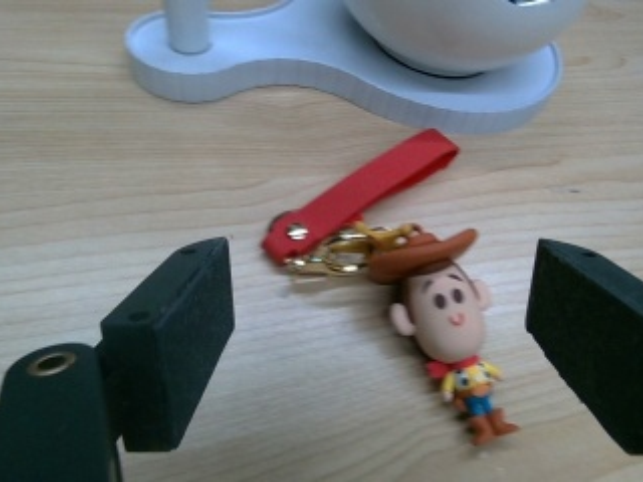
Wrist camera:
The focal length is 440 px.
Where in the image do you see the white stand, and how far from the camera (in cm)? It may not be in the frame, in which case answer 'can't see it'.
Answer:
x=334, y=77, 22.4 cm
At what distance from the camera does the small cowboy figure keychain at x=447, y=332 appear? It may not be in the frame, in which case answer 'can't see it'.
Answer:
13.9 cm
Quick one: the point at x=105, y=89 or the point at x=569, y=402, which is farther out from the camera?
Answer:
The point at x=105, y=89
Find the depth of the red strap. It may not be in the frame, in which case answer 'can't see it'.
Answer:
17.9 cm
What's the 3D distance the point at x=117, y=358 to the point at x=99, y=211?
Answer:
11.9 cm
